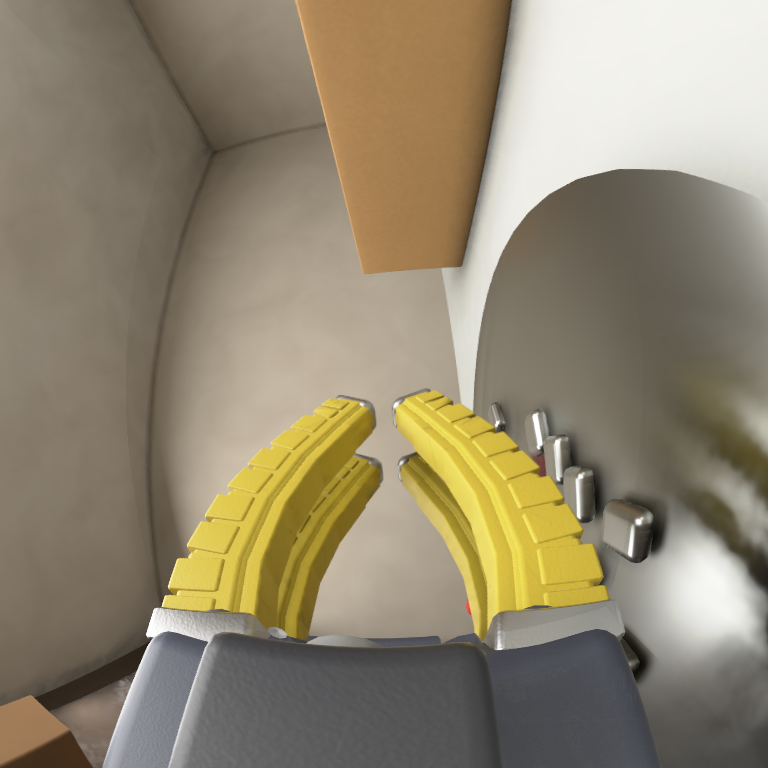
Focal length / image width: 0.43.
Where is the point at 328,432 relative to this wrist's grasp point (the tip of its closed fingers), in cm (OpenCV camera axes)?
(-2.1, -0.8, -3.0)

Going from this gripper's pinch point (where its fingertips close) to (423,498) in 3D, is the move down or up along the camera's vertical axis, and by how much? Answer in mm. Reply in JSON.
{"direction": "down", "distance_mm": 20}

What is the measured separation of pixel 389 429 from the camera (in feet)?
4.903

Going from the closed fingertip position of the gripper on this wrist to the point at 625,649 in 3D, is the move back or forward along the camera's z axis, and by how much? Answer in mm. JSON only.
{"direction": "back", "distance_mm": 76}

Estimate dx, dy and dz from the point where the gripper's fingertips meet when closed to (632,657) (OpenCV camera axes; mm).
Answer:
(88, 73, -81)

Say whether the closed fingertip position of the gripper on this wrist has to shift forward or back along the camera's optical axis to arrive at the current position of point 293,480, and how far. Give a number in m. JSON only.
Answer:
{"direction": "back", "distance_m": 0.053}

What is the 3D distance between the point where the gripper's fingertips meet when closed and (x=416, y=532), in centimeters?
139.1

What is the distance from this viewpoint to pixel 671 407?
7.3 cm

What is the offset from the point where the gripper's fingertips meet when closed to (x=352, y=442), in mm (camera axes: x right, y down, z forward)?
(-13, -4, -24)

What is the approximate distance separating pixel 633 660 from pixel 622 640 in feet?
0.039

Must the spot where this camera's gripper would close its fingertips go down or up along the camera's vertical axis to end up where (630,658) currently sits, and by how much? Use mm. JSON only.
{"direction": "down", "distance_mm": 73}

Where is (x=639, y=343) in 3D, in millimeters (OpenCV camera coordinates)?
(86, -14, 87)

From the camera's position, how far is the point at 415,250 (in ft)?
1.836

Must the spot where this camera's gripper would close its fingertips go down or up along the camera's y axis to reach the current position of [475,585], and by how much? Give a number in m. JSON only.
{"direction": "down", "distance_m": 0.035}

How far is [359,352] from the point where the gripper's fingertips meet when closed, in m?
1.467

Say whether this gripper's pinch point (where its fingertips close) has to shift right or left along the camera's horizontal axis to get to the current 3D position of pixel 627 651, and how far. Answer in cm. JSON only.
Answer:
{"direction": "right", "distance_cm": 8.8}

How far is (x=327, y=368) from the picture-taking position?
5.212 feet

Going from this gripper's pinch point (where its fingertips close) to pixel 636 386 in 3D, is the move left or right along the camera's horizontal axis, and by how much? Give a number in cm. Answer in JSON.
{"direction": "right", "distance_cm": 8.6}
